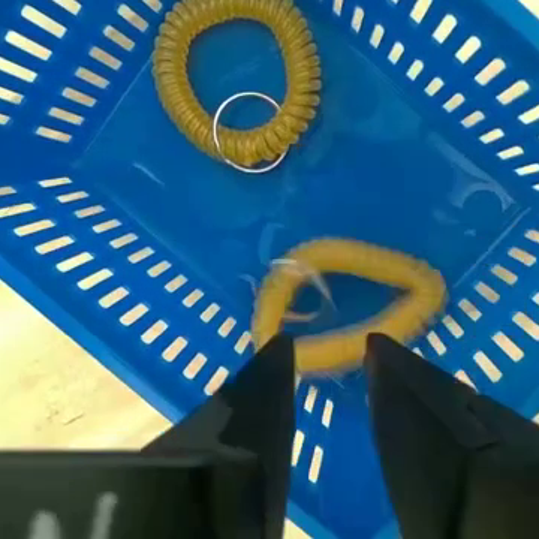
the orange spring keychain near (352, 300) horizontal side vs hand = right
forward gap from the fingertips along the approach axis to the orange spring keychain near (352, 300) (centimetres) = 5.0
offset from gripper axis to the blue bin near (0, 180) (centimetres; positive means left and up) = 8.8, 3.5
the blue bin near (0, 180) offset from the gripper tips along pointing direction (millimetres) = 34
